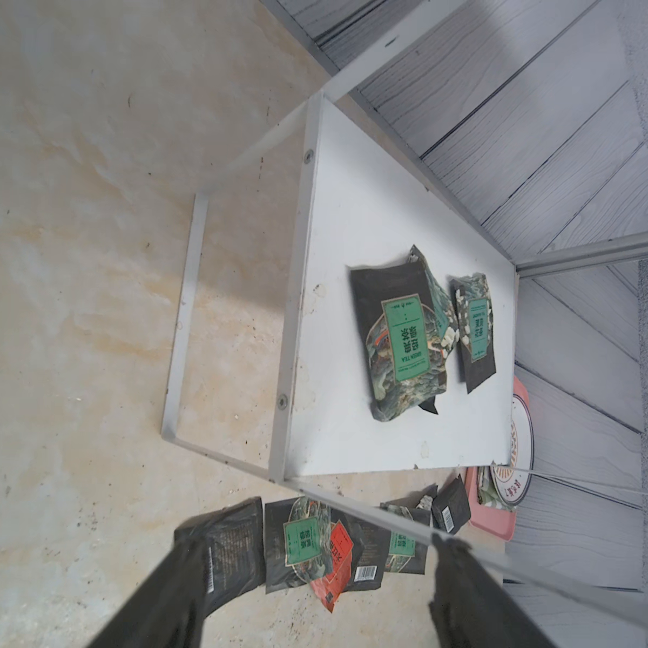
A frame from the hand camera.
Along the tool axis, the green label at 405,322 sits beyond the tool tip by 14.9 cm.
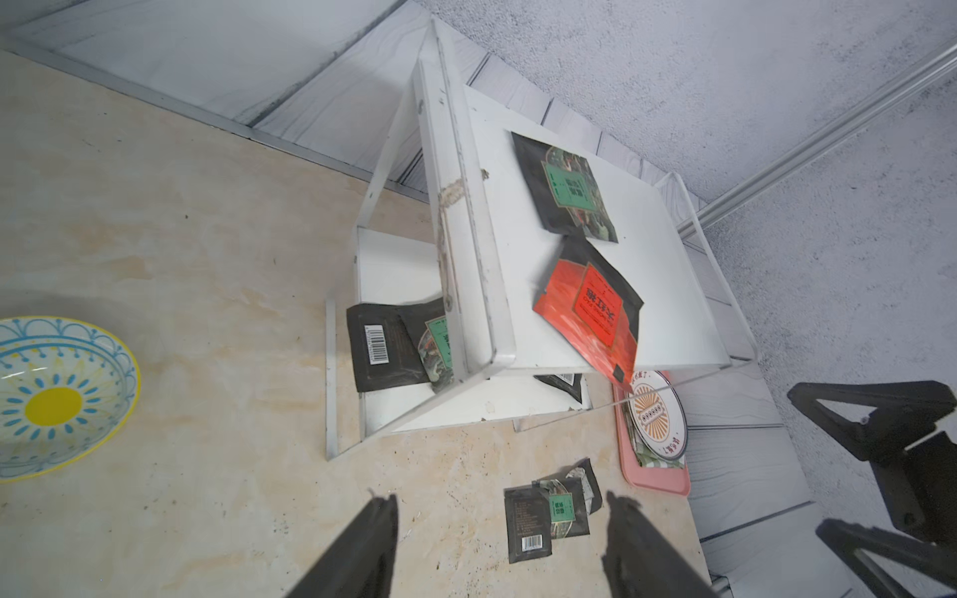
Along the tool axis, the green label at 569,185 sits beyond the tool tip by 20.4 cm.
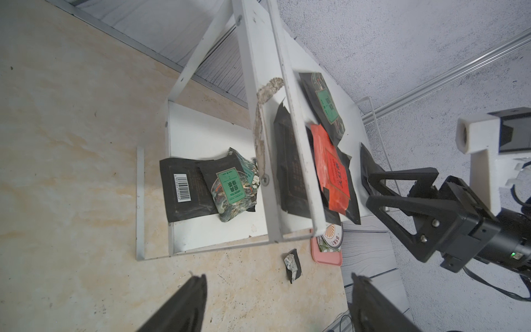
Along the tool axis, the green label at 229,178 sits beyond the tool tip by 19.4 cm.
